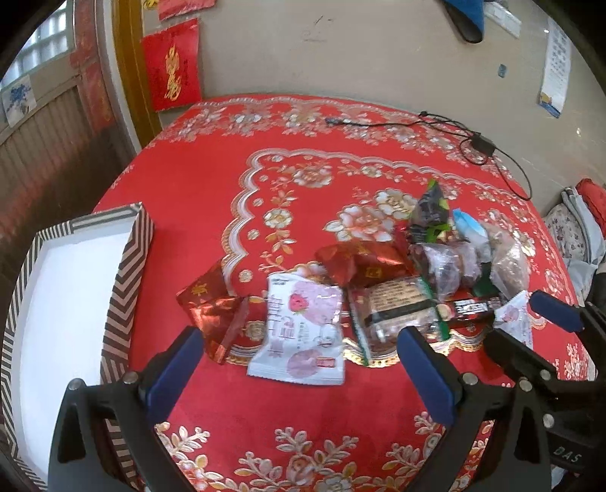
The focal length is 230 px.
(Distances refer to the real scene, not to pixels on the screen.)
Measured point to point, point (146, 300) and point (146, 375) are 13.1 centimetres apart.
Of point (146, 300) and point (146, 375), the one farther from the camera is point (146, 300).
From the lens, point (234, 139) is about 31.8 centimetres away.
